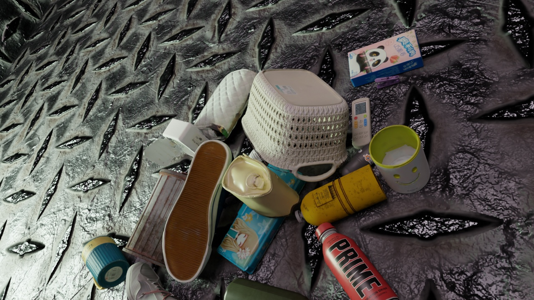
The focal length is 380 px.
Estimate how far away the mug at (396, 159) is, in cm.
66.6
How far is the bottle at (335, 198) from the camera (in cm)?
71.0
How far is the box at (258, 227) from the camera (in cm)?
79.9
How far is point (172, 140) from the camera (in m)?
0.96
